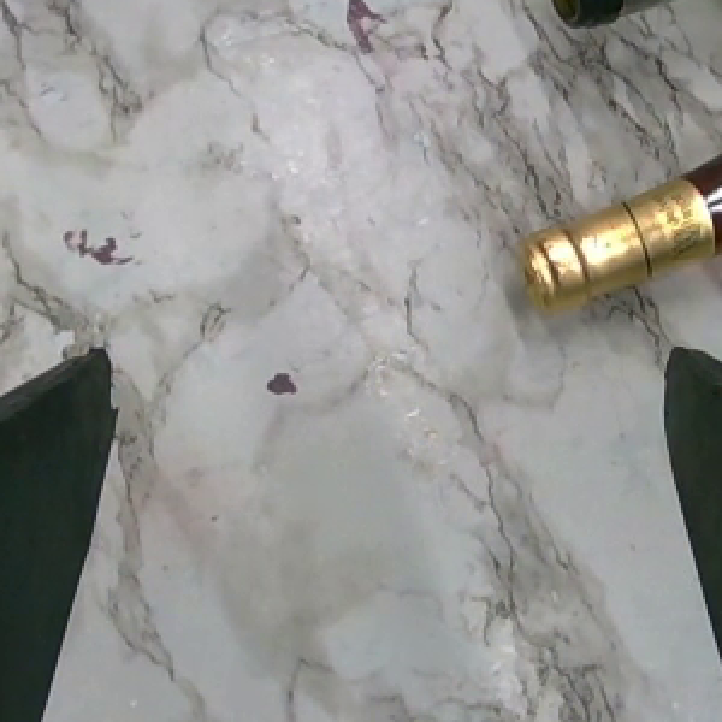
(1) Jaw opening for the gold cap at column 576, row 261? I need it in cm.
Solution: 2.6 centimetres
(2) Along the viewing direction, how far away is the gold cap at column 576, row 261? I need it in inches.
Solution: 12.3 inches
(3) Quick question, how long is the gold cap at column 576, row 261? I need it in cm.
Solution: 6.6 centimetres
